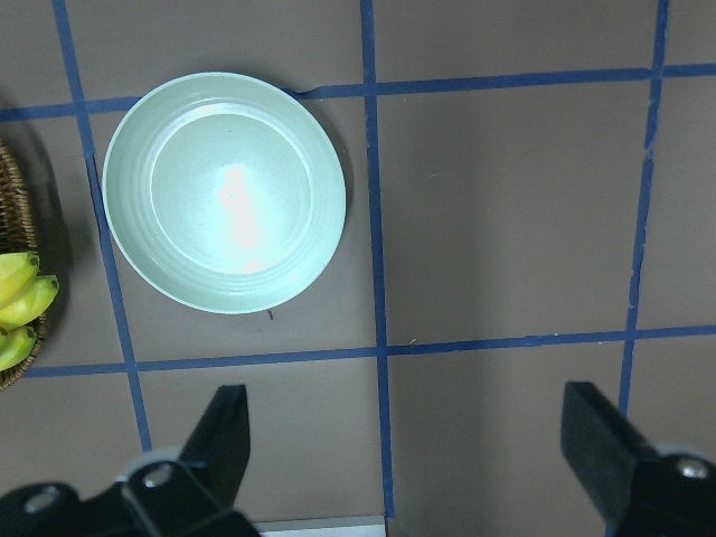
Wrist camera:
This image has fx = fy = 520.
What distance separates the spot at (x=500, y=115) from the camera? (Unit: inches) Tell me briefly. 17.3 in, roughly.
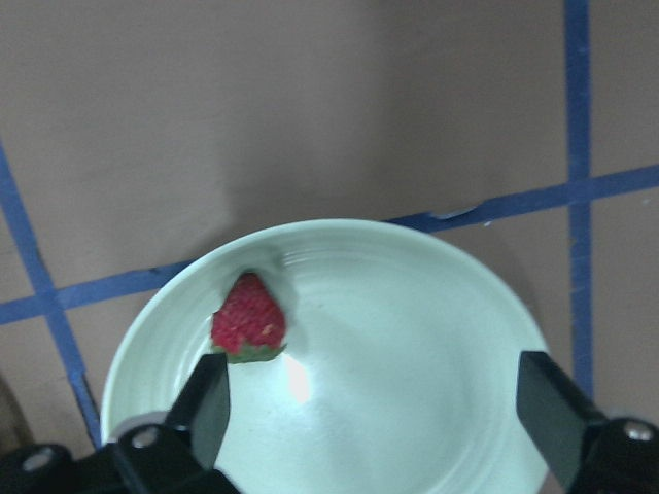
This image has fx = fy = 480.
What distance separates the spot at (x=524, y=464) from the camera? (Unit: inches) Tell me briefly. 8.8 in, roughly.
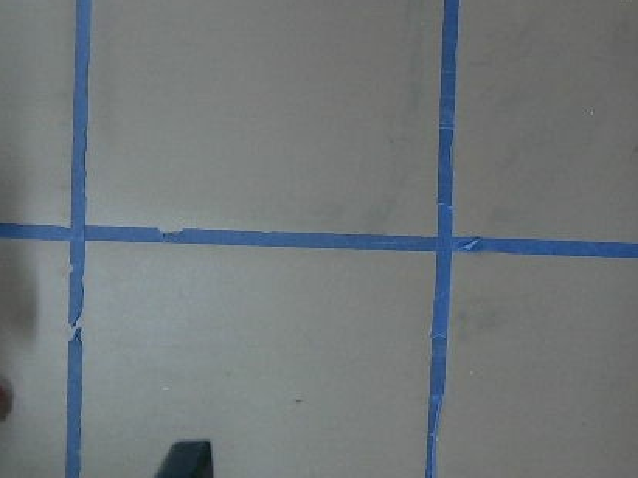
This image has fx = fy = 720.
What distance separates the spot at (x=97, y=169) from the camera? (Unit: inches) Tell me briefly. 19.3 in, roughly.
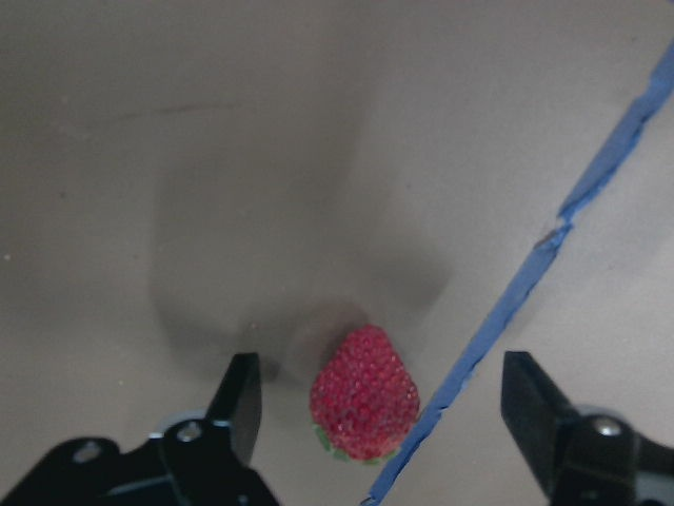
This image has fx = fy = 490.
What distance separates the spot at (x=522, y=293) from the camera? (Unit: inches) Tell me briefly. 6.2 in, roughly.
